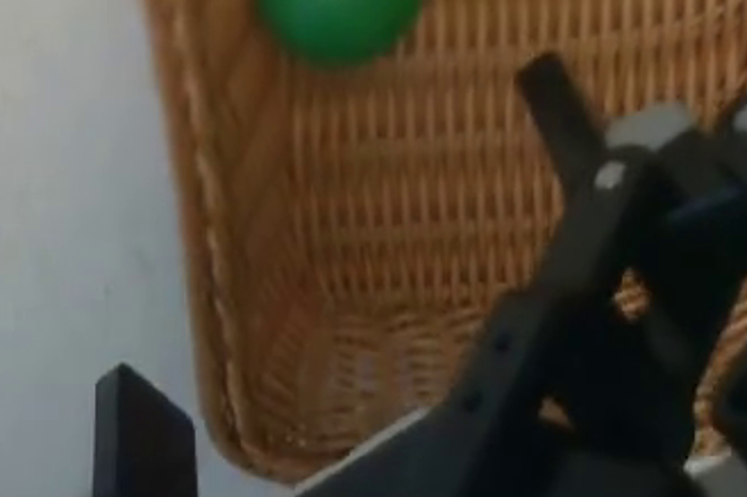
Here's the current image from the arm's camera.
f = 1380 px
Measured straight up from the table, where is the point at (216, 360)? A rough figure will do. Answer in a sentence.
It's 66 mm up.
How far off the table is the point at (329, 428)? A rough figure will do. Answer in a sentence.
It's 51 mm up.
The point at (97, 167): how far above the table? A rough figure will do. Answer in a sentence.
Its height is 0 mm.
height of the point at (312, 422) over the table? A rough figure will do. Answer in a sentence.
It's 50 mm up.
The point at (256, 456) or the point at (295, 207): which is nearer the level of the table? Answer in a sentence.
It's the point at (295, 207).
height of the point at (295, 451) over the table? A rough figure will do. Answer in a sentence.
It's 61 mm up.
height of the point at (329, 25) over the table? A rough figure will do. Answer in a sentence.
It's 57 mm up.
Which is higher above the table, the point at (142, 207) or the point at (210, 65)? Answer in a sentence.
The point at (210, 65) is higher.
